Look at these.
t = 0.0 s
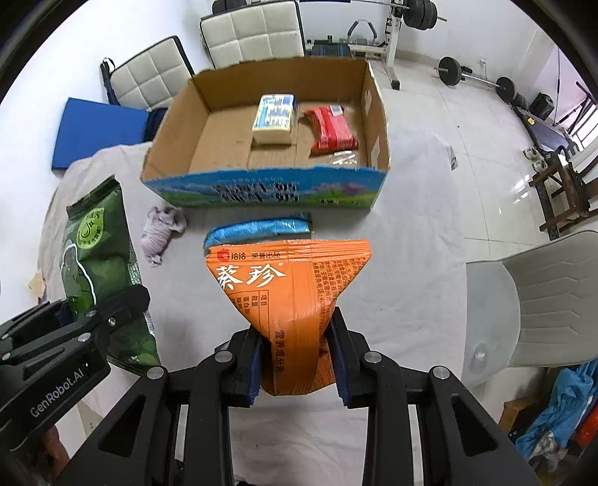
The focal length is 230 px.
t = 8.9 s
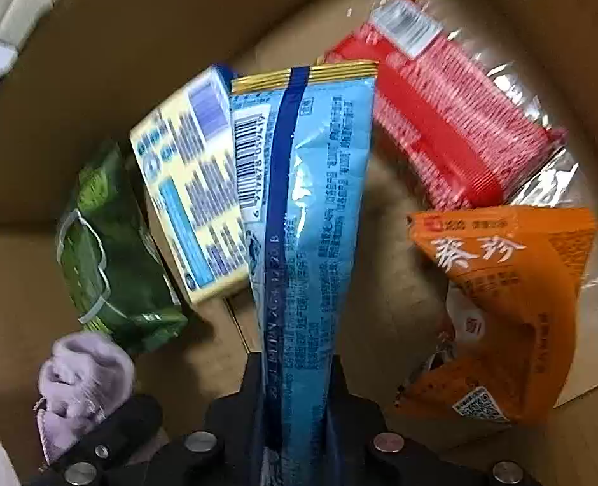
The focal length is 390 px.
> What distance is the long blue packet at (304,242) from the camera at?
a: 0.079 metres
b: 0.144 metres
a: 0.079 metres
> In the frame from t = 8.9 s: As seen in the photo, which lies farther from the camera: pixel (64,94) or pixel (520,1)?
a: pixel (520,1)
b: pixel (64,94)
b: pixel (64,94)
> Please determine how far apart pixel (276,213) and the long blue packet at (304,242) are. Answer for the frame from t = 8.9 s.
0.008 metres
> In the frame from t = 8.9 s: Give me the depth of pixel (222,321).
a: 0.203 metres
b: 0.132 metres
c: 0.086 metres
a: 0.203 metres
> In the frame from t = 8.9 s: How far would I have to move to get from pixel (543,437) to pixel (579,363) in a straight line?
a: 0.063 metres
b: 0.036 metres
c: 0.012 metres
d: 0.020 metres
b: 0.036 metres
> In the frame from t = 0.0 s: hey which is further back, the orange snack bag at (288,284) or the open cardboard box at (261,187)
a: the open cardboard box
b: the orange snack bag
a: the open cardboard box
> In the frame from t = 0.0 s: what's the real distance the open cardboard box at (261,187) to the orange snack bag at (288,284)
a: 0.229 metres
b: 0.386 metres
a: 0.229 metres
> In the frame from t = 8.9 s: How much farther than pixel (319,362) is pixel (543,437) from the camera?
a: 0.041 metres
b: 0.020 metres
a: 0.041 metres
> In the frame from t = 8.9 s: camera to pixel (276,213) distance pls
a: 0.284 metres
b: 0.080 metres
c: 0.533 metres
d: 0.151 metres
b: 0.080 metres
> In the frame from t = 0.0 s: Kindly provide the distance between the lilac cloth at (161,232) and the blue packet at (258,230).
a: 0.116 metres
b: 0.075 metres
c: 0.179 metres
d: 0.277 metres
c: 0.179 metres
